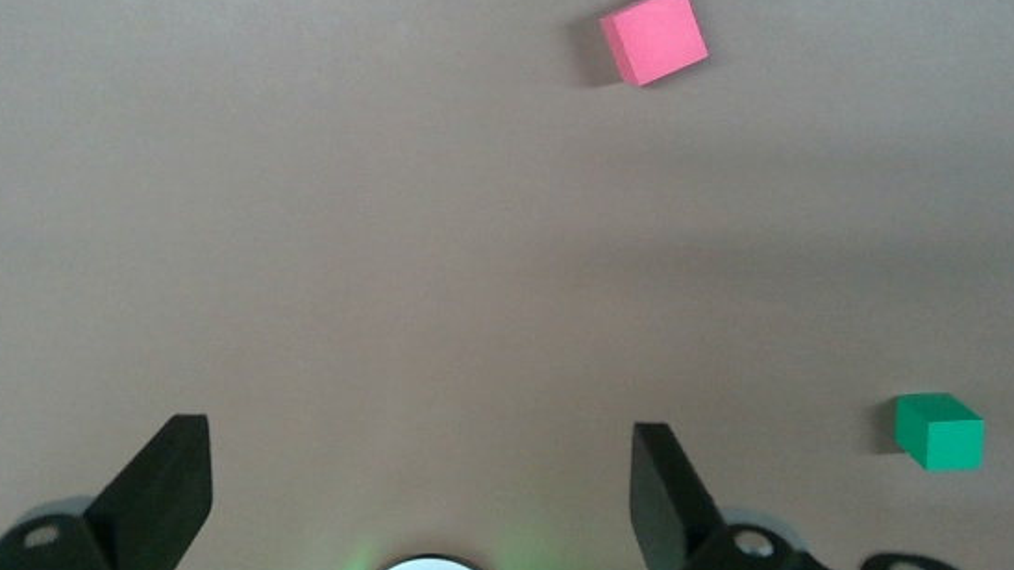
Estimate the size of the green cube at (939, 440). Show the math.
Physical size ≈ 7.1 cm
Opposite edges: (939, 393), (939, 469)
Size in the image = 469 - 393 = 76 px
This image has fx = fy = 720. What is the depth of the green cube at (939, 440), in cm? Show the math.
Depth = focal length · physical size / size in the image = 720 · 7.1 / 76 = 67.3 cm
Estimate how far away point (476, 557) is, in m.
0.729
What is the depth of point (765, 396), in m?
0.688
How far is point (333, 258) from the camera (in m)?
0.666
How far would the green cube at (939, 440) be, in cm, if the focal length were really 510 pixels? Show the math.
Depth = focal length · physical size / size in the image = 510 · 7.1 / 76 = 47.6 cm
